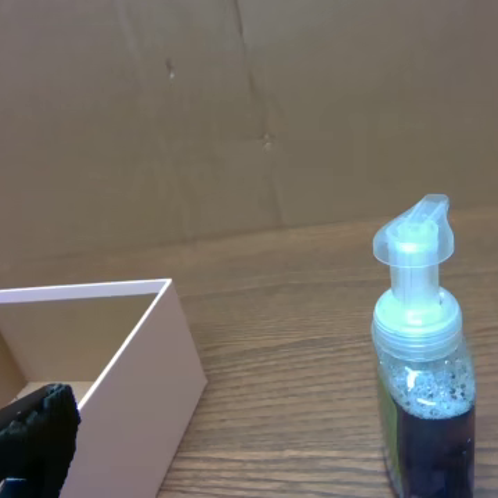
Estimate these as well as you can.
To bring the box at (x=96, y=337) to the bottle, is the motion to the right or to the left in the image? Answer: right
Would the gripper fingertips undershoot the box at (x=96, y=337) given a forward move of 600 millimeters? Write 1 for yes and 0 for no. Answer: 0
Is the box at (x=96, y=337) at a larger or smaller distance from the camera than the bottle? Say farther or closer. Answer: farther
